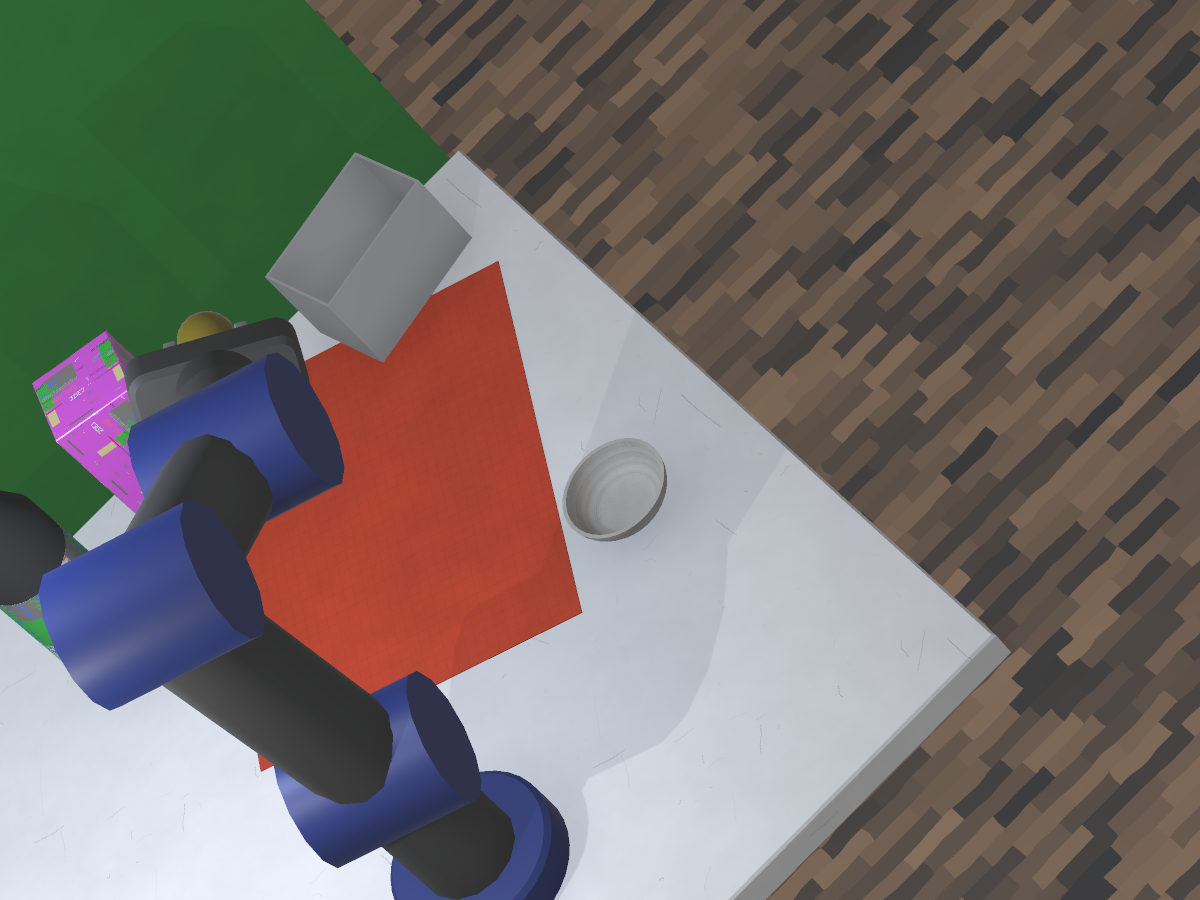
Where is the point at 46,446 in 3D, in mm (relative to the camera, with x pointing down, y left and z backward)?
(-3, 477, -4457)

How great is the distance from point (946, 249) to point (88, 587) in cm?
148.8

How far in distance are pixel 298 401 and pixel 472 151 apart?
154.0 centimetres

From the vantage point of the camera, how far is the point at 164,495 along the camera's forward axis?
3.360 m

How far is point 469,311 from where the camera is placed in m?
3.974

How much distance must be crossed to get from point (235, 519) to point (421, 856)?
34.6cm

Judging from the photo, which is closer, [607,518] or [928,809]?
[607,518]

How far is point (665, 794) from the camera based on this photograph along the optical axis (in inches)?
143.39

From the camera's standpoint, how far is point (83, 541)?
405.2cm

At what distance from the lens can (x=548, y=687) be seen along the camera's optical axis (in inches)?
147.43

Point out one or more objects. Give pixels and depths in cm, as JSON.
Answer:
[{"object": "bin", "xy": [369, 257], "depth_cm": 394.4}]

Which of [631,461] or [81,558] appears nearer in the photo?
[81,558]

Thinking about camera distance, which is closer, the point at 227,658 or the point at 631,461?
the point at 227,658

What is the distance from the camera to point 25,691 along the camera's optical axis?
3.999 m

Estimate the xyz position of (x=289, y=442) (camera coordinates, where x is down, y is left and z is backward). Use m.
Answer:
(-0.005, 0.204, -3.394)

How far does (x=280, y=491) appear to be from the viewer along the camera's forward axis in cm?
341.4

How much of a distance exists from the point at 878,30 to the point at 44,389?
118.2cm

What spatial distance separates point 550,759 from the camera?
12.170ft
